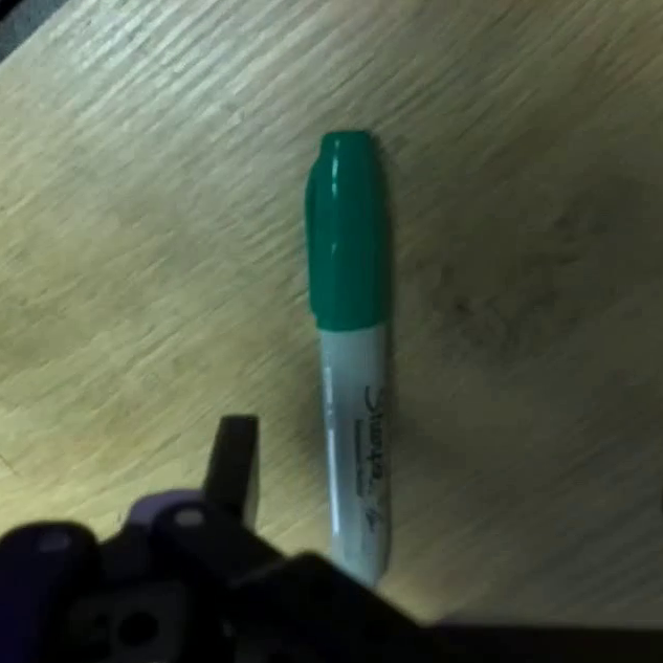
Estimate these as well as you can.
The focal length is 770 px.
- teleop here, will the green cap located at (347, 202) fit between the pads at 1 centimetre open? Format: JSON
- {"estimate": false}
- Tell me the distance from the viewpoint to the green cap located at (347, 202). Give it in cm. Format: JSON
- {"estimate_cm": 20.3}
